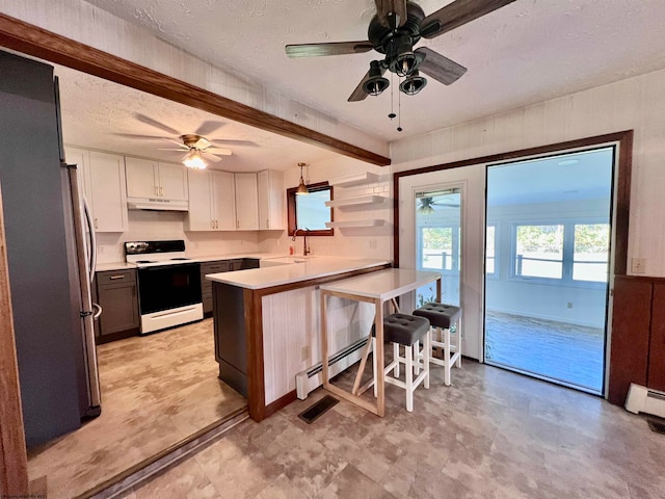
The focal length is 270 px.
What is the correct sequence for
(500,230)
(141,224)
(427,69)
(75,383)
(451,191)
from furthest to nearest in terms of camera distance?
(500,230), (141,224), (451,191), (75,383), (427,69)

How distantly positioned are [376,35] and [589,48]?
146cm

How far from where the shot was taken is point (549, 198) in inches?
176

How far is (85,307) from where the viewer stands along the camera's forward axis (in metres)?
1.92

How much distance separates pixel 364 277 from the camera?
8.79ft

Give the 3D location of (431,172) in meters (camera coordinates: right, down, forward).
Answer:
(1.12, -0.88, 3.04)

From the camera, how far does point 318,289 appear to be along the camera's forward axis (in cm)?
240

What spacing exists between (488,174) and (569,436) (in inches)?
87.1

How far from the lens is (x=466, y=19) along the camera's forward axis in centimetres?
110

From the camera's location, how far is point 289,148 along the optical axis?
344cm

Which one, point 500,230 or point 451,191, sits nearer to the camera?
point 451,191

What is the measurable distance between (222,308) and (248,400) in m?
0.76

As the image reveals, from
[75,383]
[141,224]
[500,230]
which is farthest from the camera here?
[500,230]

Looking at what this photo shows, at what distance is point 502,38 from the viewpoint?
156cm

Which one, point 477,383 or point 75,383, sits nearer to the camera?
point 75,383

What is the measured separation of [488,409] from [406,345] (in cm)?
83

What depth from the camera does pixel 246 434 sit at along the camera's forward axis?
1.84m

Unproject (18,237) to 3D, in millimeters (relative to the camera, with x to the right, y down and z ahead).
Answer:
(-1786, -68, 1525)

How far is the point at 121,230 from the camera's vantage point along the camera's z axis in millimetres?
3648

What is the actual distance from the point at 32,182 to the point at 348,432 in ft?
8.19

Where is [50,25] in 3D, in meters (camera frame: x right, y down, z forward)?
(-1.24, -0.98, 1.18)

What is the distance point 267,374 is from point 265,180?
3.38 meters
